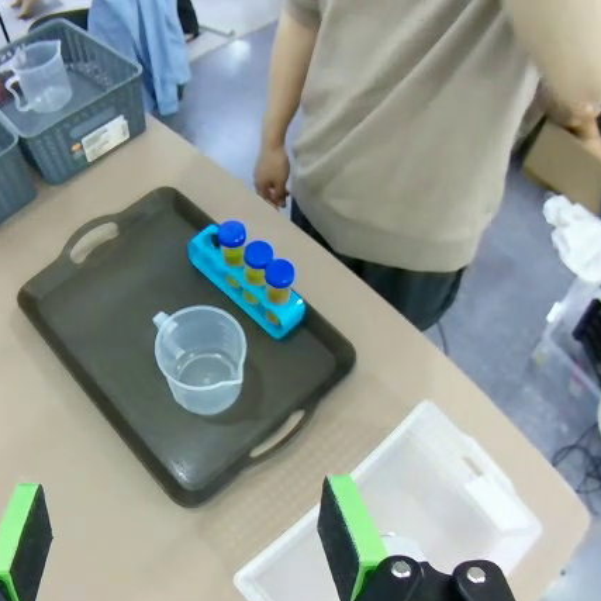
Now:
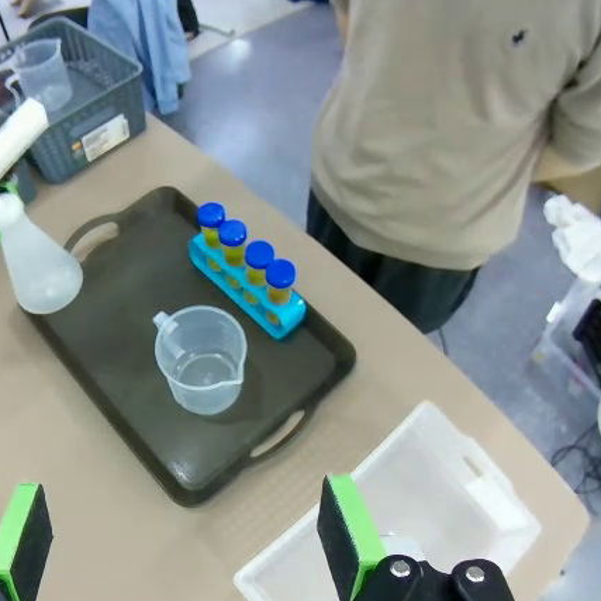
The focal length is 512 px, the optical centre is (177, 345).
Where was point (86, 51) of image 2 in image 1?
[86, 52]
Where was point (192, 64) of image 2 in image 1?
[191, 65]
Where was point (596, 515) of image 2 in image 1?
[596, 515]
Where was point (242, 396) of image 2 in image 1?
[242, 396]
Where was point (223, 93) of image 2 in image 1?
[222, 94]
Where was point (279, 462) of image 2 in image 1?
[279, 462]
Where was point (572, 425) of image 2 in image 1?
[572, 425]
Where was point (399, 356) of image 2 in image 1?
[398, 356]
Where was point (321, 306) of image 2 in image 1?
[320, 305]
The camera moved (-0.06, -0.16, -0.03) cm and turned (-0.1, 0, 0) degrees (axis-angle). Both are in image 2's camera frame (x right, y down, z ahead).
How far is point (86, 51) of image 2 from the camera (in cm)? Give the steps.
Same point in image 1: (86, 52)
Lens distortion: too large to triangulate
Estimated depth ≈ 83.8 cm
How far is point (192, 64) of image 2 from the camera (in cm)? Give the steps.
Same point in image 1: (191, 65)
Lens distortion: too large to triangulate
Estimated depth ≈ 230.3 cm
